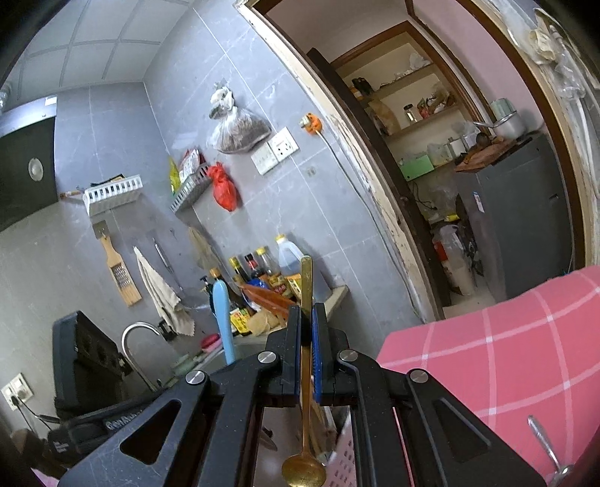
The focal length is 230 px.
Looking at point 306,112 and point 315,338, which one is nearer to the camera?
point 315,338

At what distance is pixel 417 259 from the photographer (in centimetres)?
65.4

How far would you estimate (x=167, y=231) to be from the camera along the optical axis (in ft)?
2.888

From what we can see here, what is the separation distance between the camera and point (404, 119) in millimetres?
1525

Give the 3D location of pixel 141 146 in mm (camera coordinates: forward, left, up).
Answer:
(859, 793, 531)

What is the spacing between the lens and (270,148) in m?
0.698

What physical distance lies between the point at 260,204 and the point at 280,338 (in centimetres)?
76.0

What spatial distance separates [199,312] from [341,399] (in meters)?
0.924

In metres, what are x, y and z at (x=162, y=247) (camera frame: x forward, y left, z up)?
(0.843, 0.576, 0.021)

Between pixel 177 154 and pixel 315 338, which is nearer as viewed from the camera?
pixel 315 338

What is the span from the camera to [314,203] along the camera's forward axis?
0.713m

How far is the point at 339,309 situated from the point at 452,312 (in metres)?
1.024

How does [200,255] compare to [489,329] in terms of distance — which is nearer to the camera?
[489,329]

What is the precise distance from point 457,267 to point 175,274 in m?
1.647

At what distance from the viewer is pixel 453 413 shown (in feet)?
0.139

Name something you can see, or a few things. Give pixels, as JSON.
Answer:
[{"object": "blue handle", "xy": [224, 318]}, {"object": "gold spoon", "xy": [303, 474]}, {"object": "pink cloth", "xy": [506, 355]}]

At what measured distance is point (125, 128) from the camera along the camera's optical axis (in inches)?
31.07

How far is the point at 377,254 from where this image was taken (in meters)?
0.678
